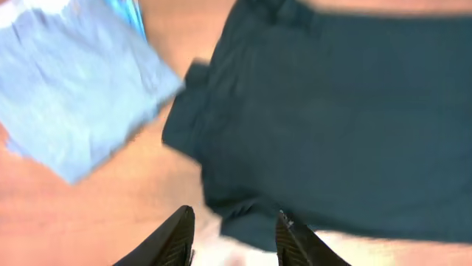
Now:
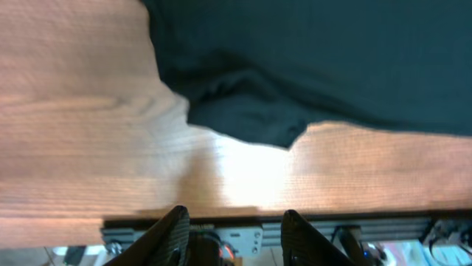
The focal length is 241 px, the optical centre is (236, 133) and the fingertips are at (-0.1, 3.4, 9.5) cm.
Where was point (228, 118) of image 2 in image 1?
[247, 230]
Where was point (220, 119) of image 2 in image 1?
[242, 231]
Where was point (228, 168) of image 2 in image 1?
out of view
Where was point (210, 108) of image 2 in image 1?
[235, 224]
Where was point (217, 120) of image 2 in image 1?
[240, 232]
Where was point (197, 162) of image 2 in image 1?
out of view
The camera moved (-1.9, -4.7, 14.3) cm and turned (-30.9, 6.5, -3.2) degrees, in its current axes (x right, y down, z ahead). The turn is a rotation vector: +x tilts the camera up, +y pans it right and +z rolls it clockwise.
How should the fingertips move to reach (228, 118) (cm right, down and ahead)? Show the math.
Same point in image 1: (247, 230)
Lens distortion: small, but the parallax is too slight for a reliable depth
Depth ≈ 30.0 cm
Right of the camera = (x − centre x) × depth ÷ focal length = (228 − 236) × 30.0 ÷ 241 = -1.0 cm
Down from the camera = (y − centre y) × depth ÷ focal length = (118 − 133) × 30.0 ÷ 241 = -1.9 cm
Offset = (right, down, depth) − fingertips = (-1.0, -1.9, 30.0) − (-0.1, 3.4, 9.5) = (-0.9, -5.3, 20.5) cm
Would closing now pinch that exact spot? no
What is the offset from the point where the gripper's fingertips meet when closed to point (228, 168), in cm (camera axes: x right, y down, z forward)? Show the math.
Same point in image 1: out of view, so can't triangulate
Depth ≈ 34.9 cm
Right of the camera = (x − centre x) × depth ÷ focal length = (228 − 236) × 34.9 ÷ 241 = -1.2 cm
Down from the camera = (y − centre y) × depth ÷ focal length = (168 − 133) × 34.9 ÷ 241 = 5.1 cm
Offset = (right, down, depth) − fingertips = (-1.2, 5.1, 34.9) − (-0.1, 3.4, 9.5) = (-1.1, 1.7, 25.4) cm
Would closing now pinch that exact spot? no
